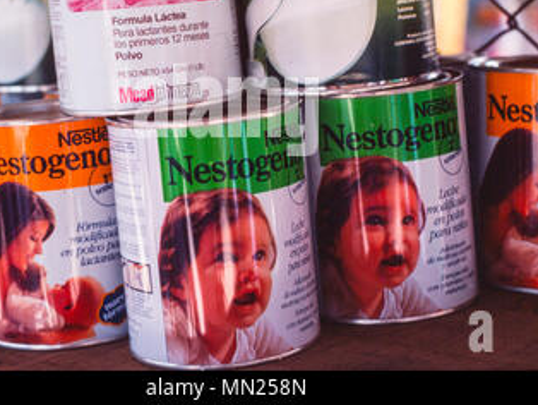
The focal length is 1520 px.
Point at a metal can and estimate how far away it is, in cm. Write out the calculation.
Position in the image: (215, 235)
Edge pixels: (204, 108), (228, 366)
Span in pixels = √((228 - 204)² + (366 - 108)²) = 259 px
Real span ≈ 13.0 cm
Distance from the camera = focal length × real span / span in pixels = 1520 × 13.0 / 259 = 76.3 cm
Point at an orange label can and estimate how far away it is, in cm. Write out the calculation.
Position in the image: (45, 227)
Edge pixels: (24, 103), (64, 347)
Span in pixels = √((64 - 24)² + (347 - 103)²) = 247 px
Real span ≈ 13.2 cm
Distance from the camera = focal length × real span / span in pixels = 1520 × 13.2 / 247 = 81.2 cm
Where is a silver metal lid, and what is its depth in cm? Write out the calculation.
Position in the image: (211, 110)
Edge pixels: (110, 124), (298, 98)
Span in pixels = √((298 - 110)² + (124 - 98)²) = 190 px
Real span ≈ 9.7 cm
Distance from the camera = focal length × real span / span in pixels = 1520 × 9.7 / 190 = 77.6 cm
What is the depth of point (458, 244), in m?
0.82
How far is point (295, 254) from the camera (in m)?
0.78
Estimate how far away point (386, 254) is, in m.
0.80
